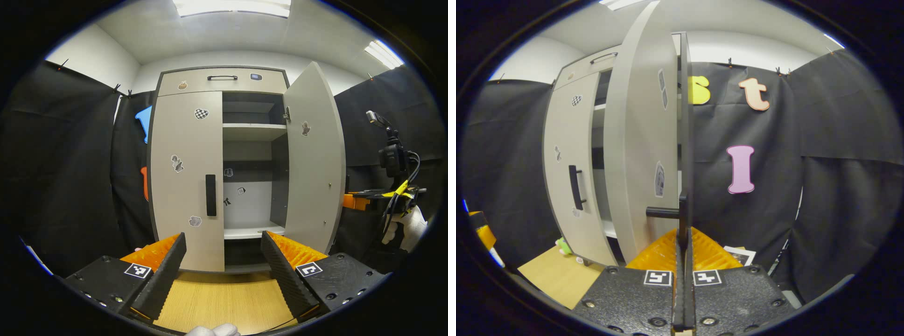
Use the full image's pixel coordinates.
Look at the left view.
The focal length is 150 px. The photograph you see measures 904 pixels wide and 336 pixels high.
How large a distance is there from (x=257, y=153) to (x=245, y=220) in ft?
1.290

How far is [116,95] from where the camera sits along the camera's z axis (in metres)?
0.774

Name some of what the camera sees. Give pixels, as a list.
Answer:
- light wooden floor [220,298]

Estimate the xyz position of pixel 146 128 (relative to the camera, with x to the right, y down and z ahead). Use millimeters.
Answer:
(-549, -320, 928)

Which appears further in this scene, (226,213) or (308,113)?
(226,213)

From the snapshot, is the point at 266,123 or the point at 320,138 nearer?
the point at 320,138

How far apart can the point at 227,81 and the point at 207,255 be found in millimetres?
733

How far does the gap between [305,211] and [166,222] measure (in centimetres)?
44.0

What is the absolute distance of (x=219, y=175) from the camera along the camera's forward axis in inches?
18.08

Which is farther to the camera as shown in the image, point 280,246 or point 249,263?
point 249,263

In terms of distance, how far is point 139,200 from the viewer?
2.913 feet

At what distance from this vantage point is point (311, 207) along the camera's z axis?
0.309m

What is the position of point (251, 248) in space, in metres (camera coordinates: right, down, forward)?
(0.138, 0.457, 0.633)

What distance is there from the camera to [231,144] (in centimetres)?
72.5

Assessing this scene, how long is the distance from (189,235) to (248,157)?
0.486 meters

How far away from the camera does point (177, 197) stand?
45.9cm

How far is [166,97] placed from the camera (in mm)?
463

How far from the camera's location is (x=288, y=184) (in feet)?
1.661
